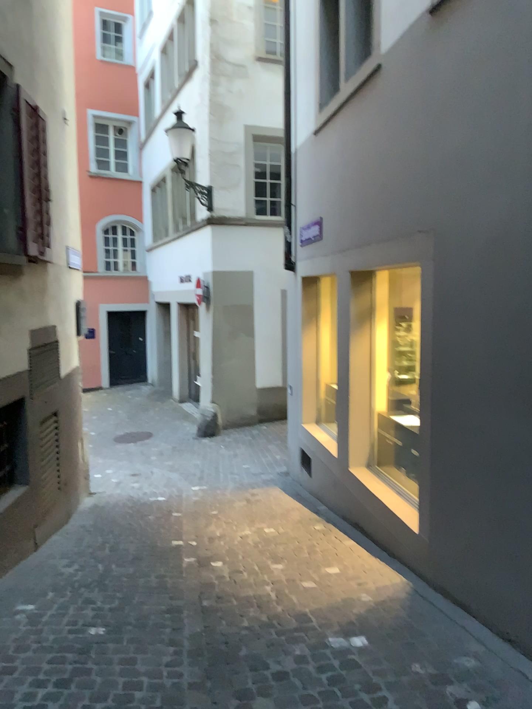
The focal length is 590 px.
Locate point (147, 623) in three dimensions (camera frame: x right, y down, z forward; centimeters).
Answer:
(-64, 150, 321)

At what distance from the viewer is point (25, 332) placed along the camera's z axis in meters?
4.27

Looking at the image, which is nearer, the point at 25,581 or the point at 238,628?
the point at 238,628

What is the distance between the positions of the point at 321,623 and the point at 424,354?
161cm

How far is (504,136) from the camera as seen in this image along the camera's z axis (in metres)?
2.70

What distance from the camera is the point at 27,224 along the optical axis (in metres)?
4.41

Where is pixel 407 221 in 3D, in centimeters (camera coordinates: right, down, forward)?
(92, -81, 380)

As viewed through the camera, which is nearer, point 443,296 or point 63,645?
point 63,645

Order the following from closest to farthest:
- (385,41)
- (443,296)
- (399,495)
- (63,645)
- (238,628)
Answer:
(63,645) → (238,628) → (443,296) → (385,41) → (399,495)

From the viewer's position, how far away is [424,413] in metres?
3.54

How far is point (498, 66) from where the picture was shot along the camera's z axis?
274cm

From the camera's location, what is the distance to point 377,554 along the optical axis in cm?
422

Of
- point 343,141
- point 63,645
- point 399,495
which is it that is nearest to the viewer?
point 63,645

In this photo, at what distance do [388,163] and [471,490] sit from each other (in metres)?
2.27

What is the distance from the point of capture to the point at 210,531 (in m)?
4.86

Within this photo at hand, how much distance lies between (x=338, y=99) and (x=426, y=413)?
2814 millimetres

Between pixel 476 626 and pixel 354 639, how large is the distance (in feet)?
2.12

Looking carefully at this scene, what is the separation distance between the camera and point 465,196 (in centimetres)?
306

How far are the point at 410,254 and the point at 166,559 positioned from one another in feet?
8.99

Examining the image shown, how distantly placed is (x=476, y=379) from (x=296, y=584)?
1765 millimetres

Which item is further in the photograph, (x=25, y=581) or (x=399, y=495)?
(x=399, y=495)

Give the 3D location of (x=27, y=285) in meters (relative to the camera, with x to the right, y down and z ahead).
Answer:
(-1.72, -0.45, 4.27)

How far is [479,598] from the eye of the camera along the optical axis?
3031 millimetres
